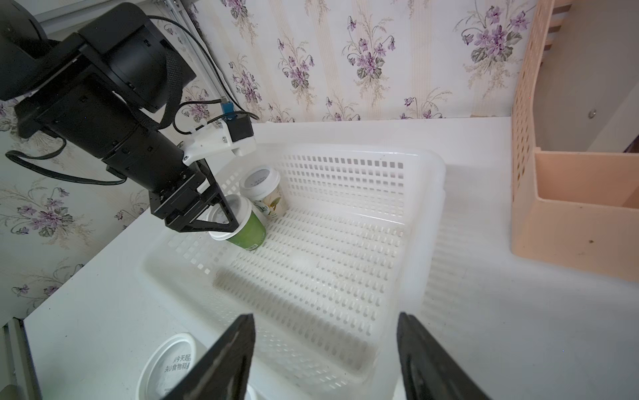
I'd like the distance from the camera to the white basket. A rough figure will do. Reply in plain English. The white basket lies at roughly 0.32 m from the camera.
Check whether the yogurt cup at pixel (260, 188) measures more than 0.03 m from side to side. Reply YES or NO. YES
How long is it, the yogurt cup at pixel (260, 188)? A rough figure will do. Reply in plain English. At its longest, the yogurt cup at pixel (260, 188) measures roughly 0.09 m.
